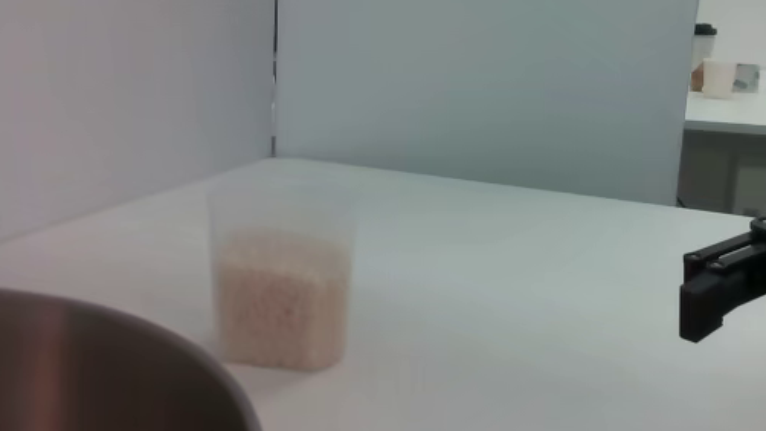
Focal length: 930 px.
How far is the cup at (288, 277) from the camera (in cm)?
40.3
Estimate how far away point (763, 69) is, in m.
2.36
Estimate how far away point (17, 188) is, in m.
0.60
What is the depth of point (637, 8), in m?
0.81
